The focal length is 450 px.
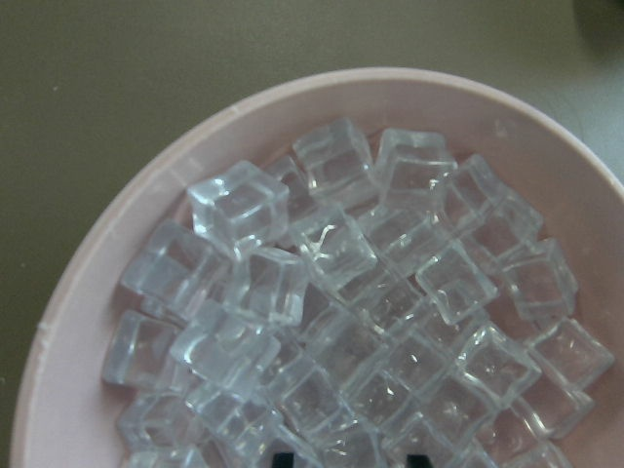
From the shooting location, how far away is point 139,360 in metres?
0.143

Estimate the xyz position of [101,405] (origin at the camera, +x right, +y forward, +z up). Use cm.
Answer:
(-6.4, 13.6, -5.2)

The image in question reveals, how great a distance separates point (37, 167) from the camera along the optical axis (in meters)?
0.191

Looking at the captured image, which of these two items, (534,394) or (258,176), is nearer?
(258,176)

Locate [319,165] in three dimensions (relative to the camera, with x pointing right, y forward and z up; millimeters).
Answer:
(2, 154, 23)

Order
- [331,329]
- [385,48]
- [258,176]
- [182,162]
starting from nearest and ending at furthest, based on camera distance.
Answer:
[182,162], [258,176], [331,329], [385,48]

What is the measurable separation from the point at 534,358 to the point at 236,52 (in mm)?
190

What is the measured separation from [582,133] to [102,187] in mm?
265

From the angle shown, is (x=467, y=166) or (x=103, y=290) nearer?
(x=103, y=290)

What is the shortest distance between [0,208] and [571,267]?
232 millimetres

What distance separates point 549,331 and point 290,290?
10.5 centimetres

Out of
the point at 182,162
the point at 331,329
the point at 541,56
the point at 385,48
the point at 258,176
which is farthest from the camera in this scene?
the point at 541,56

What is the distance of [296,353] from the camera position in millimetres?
166

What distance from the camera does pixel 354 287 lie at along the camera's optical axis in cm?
16.9

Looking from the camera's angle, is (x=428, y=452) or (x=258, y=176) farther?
(x=428, y=452)

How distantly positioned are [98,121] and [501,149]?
0.167 m

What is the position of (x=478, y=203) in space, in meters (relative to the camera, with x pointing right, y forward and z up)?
(0.063, 0.171, 0.011)

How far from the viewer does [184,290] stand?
5.73 inches

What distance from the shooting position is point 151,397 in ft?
0.482

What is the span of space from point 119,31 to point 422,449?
218 mm

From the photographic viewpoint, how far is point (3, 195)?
0.187m

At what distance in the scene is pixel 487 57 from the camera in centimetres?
25.4

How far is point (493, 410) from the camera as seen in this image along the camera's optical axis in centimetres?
17.4
